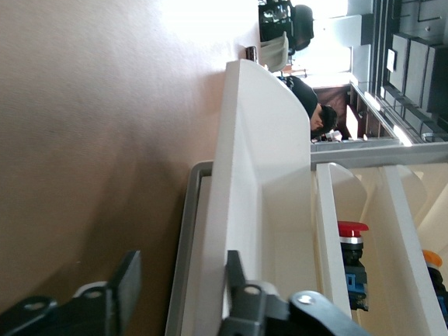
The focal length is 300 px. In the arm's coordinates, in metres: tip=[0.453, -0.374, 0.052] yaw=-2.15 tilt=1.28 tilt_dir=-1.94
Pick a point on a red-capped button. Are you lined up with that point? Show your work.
Red-capped button: at (353, 231)
Where the gripper would land, going straight down: (89, 260)
Error right in the picture ≈ 0.163 m
Error up in the picture ≈ -0.002 m
Picture right, in the arm's axes = (cos(yaw), sin(yaw)) = (cos(-2.15), sin(-2.15)) = (-0.547, -0.837)
Picture up, in the arm's axes = (-sin(yaw), cos(yaw)) = (0.837, -0.547)
Move = error right × picture right + error up × picture up = 0.163 × (-0.547, -0.837) + (-0.002) × (0.837, -0.547) = (-0.091, -0.135) m
Target = tip + move = (0.453, -0.374) + (-0.091, -0.135) = (0.362, -0.509) m
Length of the move = √((-0.091)² + (-0.135)²) = 0.163 m
Lined up (within 0.02 m)? 0.163 ≥ 0.02, so no
